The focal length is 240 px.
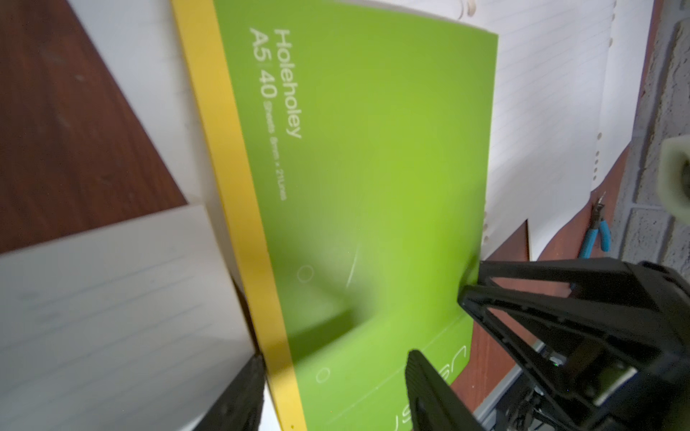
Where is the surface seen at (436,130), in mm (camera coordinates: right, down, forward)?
(47, -41, 118)

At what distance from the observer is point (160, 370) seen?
0.082 m

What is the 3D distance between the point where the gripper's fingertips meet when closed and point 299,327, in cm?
2.0

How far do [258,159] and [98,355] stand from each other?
0.073 metres

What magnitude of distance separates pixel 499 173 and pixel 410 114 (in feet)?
0.317

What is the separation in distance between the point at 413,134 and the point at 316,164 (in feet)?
0.166

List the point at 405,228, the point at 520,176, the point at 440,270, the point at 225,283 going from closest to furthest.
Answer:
the point at 225,283
the point at 405,228
the point at 440,270
the point at 520,176

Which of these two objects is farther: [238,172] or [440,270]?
[440,270]

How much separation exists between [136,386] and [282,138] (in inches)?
3.55

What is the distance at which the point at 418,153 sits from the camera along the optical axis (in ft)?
0.377

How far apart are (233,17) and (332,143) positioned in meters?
0.044

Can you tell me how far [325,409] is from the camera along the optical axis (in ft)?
0.398

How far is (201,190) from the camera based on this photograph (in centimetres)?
7.7

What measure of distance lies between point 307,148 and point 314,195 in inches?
0.64

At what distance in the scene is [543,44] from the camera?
162mm

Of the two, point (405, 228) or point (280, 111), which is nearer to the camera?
point (280, 111)

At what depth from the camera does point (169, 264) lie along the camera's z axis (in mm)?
77

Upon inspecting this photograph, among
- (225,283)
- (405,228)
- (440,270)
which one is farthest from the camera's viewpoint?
(440,270)

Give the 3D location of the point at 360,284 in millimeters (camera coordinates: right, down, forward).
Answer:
(9, 29, 114)

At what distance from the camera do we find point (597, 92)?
9.10 inches

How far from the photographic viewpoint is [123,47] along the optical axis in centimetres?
6.2

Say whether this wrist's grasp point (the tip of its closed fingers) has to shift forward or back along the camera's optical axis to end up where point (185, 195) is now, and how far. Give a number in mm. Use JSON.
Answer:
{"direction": "back", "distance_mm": 20}

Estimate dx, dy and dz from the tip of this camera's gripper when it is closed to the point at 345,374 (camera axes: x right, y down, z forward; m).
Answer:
(0.002, 0.024, 0.028)

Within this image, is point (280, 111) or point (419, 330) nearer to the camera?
point (280, 111)

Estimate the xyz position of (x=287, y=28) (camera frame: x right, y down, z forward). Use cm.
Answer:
(-1.6, -5.5, 7.4)

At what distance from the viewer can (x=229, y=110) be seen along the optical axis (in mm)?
71

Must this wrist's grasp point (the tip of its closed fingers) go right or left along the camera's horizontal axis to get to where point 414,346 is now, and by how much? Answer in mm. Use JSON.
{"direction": "right", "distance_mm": 46}
